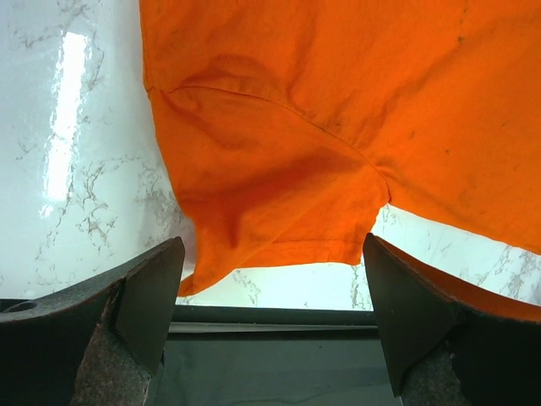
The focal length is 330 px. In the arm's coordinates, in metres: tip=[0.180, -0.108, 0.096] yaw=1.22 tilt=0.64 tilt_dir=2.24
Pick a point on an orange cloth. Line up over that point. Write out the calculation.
Orange cloth: at (307, 113)
Where the gripper would land: (228, 193)
Offset right in the picture: about 0.057 m
Offset up in the picture: about 0.050 m
Picture right, in the arm's axes = (cos(yaw), sin(yaw)) = (cos(1.22), sin(1.22)) = (0.344, 0.939)
Picture up, in the arm's axes = (-sin(yaw), cos(yaw)) = (-0.939, 0.344)
Move = offset right * picture right + offset up * picture up = 0.057 * (0.344, 0.939) + 0.050 * (-0.939, 0.344) = (-0.027, 0.071) m
Goal = tip + move = (0.180, -0.108) + (-0.027, 0.071) = (0.153, -0.037) m
Length of the move = sqrt((-0.027)^2 + 0.071^2) = 0.076 m
Lined up already (within 0.02 m)? 0.076 >= 0.02, so no
